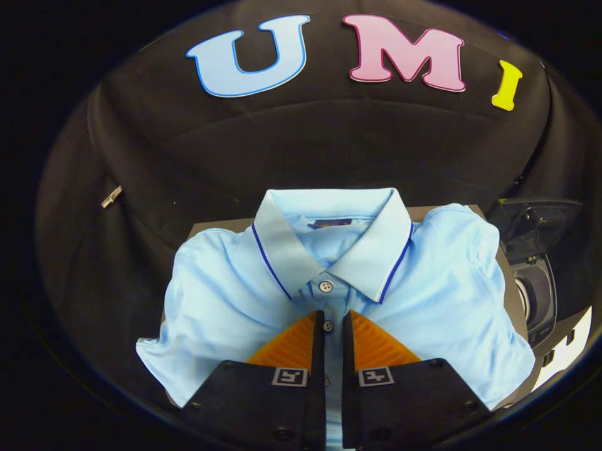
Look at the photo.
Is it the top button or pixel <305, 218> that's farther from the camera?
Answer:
Pixel <305, 218>
